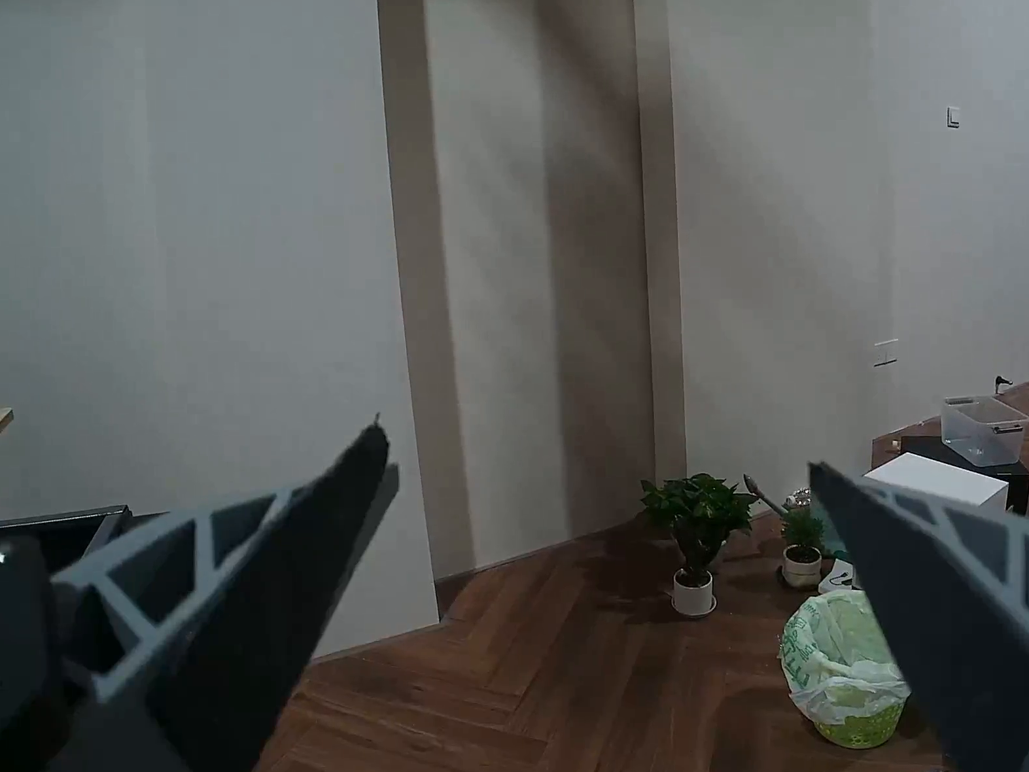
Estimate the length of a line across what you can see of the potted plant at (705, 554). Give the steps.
Physical size: about 35.5 cm
Endpoints: (695, 475), (712, 609)
Apparent size = sqrt((712 - 695)^2 + (609 - 475)^2) = 135 px
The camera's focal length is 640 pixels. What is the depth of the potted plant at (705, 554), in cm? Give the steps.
Depth = focal length * physical size / apparent size = 640 * 35.5 / 135 = 168.3 cm
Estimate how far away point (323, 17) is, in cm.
132.9
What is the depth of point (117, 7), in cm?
126.8
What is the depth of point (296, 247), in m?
1.36
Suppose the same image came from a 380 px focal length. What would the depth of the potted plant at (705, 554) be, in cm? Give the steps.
Depth = focal length * physical size / apparent size = 380 * 35.5 / 135 = 99.9 cm
